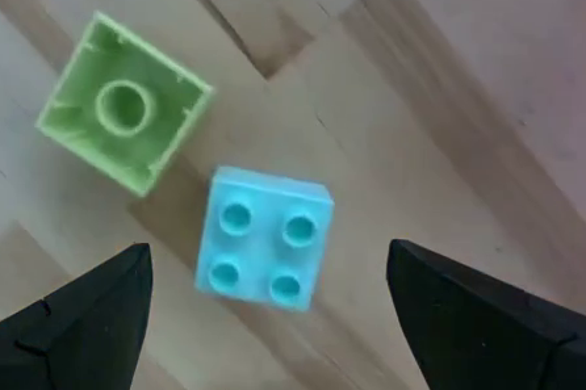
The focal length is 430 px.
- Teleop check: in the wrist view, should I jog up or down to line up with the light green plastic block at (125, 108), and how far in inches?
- For the arm to point straight at the light green plastic block at (125, 108), its up/down shift in the gripper's own frame is 1.5 inches up.
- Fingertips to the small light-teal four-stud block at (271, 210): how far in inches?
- The straight-line distance between the gripper tips and the small light-teal four-stud block at (271, 210) is 0.5 inches.
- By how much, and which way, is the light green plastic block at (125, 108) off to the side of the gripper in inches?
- Seen from the wrist camera, the light green plastic block at (125, 108) is offset from the fingertips by 1.5 inches left.
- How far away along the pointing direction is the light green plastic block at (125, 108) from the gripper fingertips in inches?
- The axial distance from the jaws to the light green plastic block at (125, 108) is 0.5 inches.
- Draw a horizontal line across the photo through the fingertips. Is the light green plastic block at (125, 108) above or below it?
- In the photo, the light green plastic block at (125, 108) is above the fingertips.
